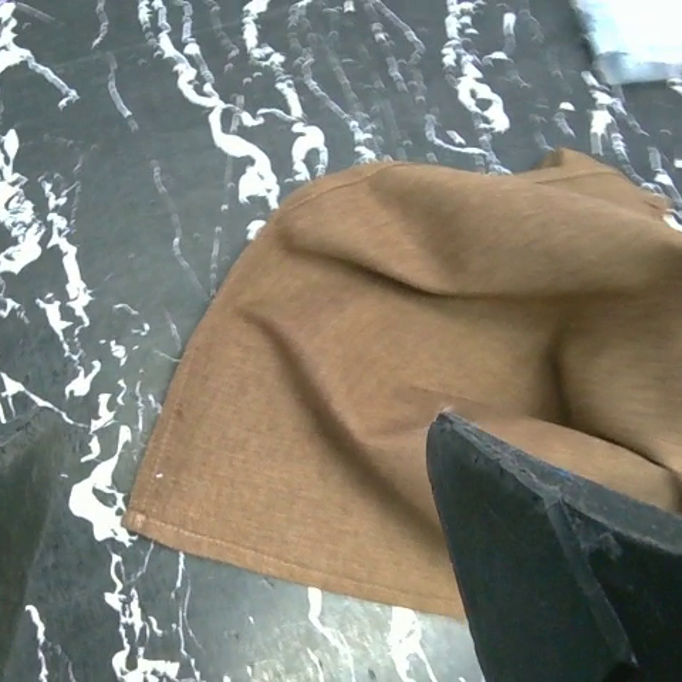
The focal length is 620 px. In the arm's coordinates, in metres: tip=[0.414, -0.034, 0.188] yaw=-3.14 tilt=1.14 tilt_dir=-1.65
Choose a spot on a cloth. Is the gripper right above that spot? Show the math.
Cloth: pixel (503, 299)
Spot straight below the gripper: (185, 463)
Error right in the picture ≈ 0.175 m
Error up in the picture ≈ 0.095 m
Picture right, in the arm's axes = (cos(yaw), sin(yaw)) = (cos(-3.14), sin(-3.14)) = (-1.000, -0.002)
Picture up, in the arm's axes = (-sin(yaw), cos(yaw)) = (0.002, -1.000)
Move = error right · picture right + error up · picture up = 0.175 · (-1.000, -0.002) + 0.095 · (0.002, -1.000) = (-0.175, -0.095) m
Target = tip + move = (0.414, -0.034) + (-0.175, -0.095) = (0.239, -0.129) m
Length of the move = √((-0.175)² + (-0.095)²) = 0.199 m
Lined up (within 0.02 m)? 0.199 ≥ 0.02, so no
